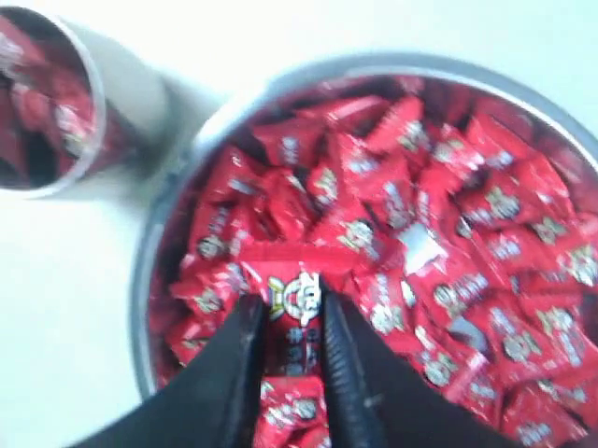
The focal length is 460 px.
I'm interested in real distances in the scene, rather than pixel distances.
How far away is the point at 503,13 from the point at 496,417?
0.625 feet

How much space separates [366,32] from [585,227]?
0.435 ft

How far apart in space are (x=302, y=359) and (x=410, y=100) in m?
0.136

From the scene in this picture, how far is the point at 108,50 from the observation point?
0.176 meters

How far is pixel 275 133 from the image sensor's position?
20.2 cm

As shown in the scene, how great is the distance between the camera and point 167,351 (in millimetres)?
224

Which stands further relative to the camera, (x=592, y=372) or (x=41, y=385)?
(x=41, y=385)

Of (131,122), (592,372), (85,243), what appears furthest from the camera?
(85,243)

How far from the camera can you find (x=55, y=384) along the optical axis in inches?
10.20

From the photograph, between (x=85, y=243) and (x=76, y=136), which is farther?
(x=85, y=243)

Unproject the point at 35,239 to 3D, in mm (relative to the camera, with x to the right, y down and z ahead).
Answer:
(-142, 19, 253)

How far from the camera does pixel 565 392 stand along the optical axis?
21.3cm

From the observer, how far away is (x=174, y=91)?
0.238 meters

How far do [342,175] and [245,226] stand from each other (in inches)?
1.95

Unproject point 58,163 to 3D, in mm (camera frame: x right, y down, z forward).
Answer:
(-98, -17, 191)

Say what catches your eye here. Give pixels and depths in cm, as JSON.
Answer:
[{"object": "red candy", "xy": [296, 299], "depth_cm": 10.9}]

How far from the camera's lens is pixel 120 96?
0.171 meters

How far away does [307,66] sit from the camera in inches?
7.66
